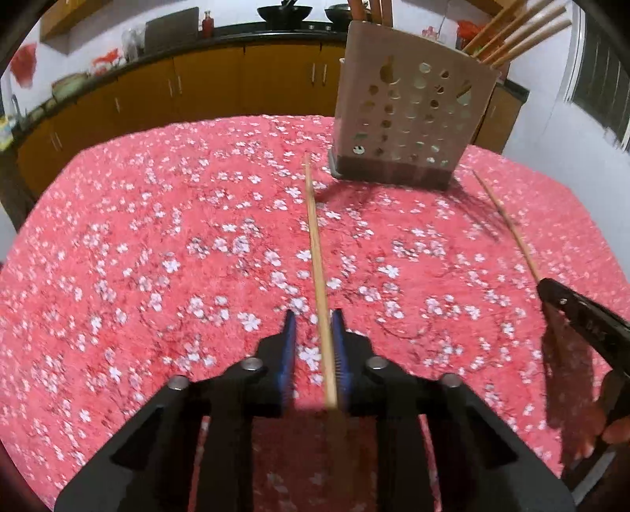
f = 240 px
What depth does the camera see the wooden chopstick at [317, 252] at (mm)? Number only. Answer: 161
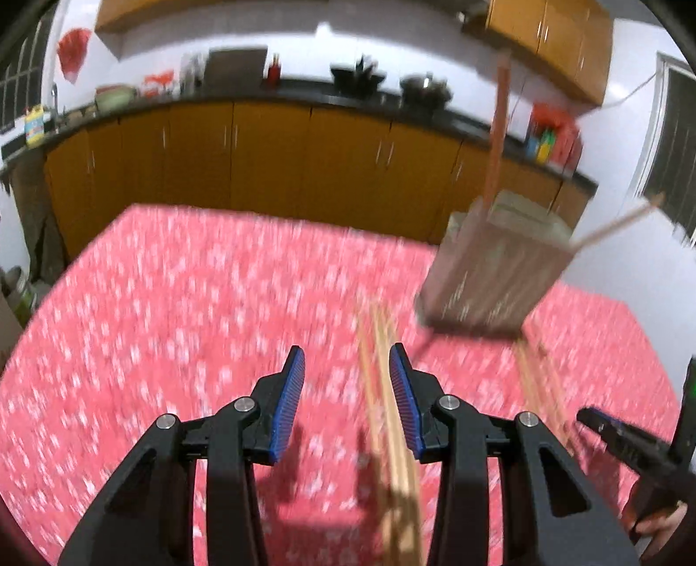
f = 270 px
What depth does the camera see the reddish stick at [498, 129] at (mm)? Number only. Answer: 129
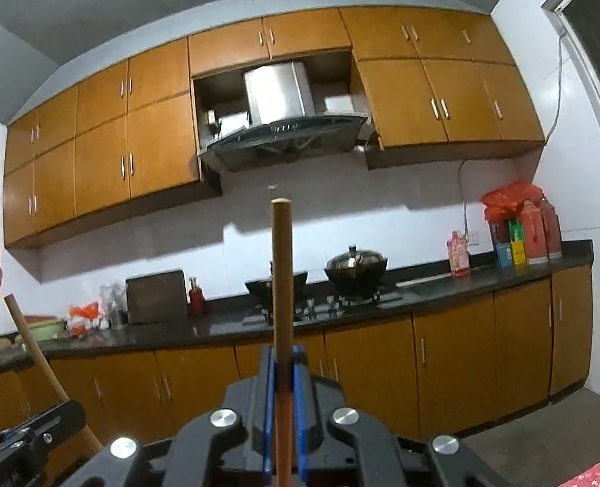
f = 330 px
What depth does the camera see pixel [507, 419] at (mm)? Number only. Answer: 1241
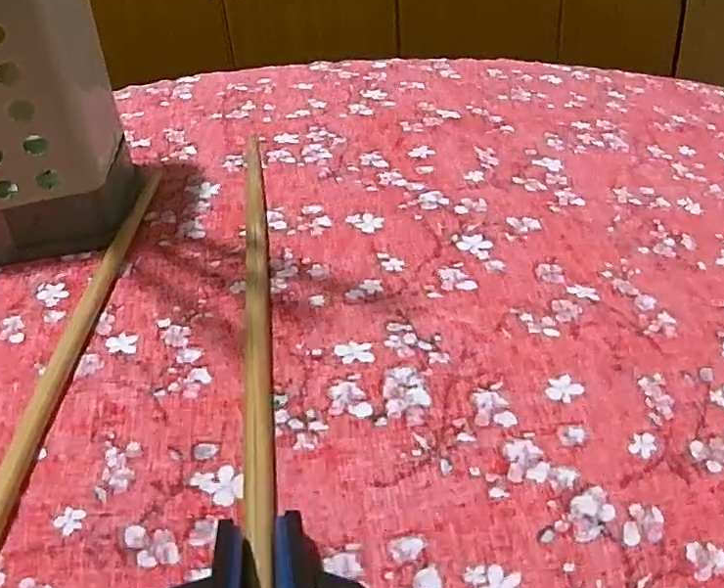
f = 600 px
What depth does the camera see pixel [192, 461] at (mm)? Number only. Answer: 138
